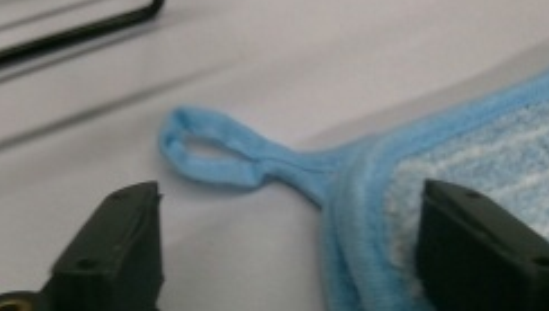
the spot at column 34, row 80 further from lens than the spot at column 212, row 30
A: Yes
B: No
-> B
farther from camera: the spot at column 284, row 237 or the spot at column 453, row 1?
A: the spot at column 453, row 1
B: the spot at column 284, row 237
-> A
If I'm looking through this camera, how far away is the spot at column 118, row 82?
A: 89mm
B: 143mm
-> B
Which of the spot at column 547, row 16 or the spot at column 271, row 163 is the shorter distance from the camera?
A: the spot at column 547, row 16
B: the spot at column 271, row 163
-> B
